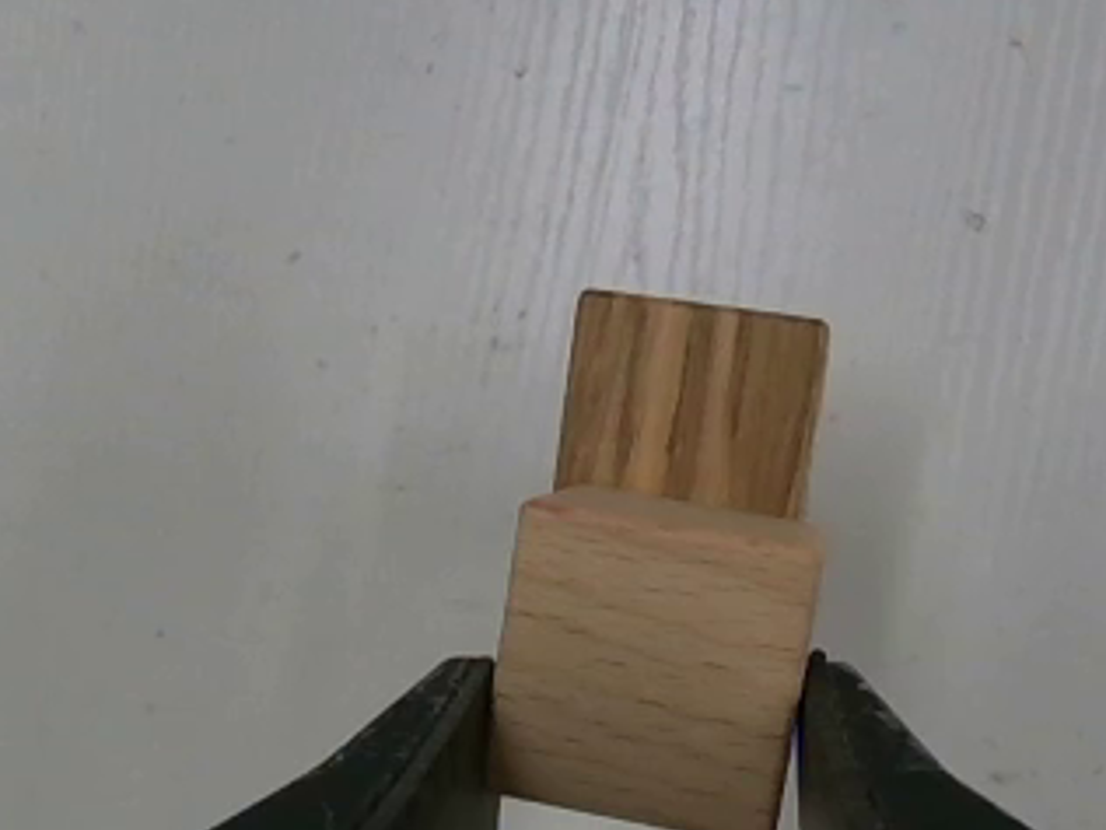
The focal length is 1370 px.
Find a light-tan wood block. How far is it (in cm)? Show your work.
Position in the image: (659, 611)
Edges: (503, 636), (800, 687)
Size in pixels = sqrt((800 - 503)^2 + (687 - 636)^2) = 301 px
True size ≈ 3.0 cm
Depth = focal length * true size / size in pixels = 1370 * 3.0 / 301 = 13.7 cm
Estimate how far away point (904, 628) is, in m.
0.263
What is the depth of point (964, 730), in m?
0.264
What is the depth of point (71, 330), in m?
0.275
